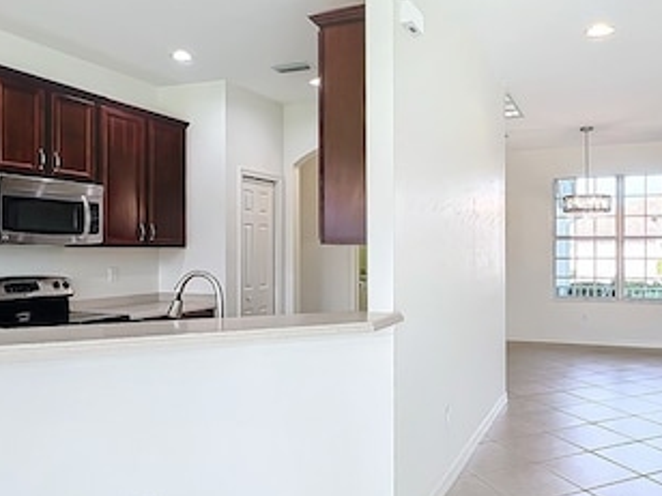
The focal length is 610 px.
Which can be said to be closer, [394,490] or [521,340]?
[394,490]

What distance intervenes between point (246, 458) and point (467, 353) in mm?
1915

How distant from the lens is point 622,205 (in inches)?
308

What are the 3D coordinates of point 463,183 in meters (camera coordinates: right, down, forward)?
(0.85, -0.41, 3.74)

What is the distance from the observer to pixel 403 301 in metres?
2.68

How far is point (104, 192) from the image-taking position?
183 inches

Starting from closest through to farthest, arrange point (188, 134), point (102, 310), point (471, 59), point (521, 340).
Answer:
point (471, 59) → point (102, 310) → point (188, 134) → point (521, 340)

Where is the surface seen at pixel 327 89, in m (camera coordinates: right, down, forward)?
(0.00, -0.77, 2.95)

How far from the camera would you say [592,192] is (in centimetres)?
788

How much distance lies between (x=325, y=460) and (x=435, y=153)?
1.61m

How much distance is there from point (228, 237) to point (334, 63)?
8.94 feet

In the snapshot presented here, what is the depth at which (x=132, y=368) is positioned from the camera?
223cm

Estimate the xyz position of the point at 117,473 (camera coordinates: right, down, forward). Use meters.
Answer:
(-0.73, 0.79, 2.23)

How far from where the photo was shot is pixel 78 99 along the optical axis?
14.7 ft

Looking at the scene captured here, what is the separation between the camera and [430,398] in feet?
10.1

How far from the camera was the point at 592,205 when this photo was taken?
276 inches

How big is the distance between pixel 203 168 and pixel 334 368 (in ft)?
11.0

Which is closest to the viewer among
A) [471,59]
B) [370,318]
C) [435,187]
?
[370,318]

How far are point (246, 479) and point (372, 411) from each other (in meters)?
0.56

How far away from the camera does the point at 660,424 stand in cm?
438

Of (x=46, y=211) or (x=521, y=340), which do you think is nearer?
(x=46, y=211)

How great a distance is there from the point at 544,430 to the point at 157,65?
409 cm

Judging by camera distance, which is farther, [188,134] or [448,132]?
[188,134]
